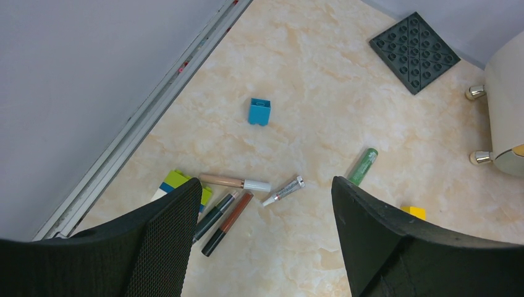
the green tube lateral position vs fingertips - 14.4 cm to the right
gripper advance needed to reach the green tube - 15.8 cm
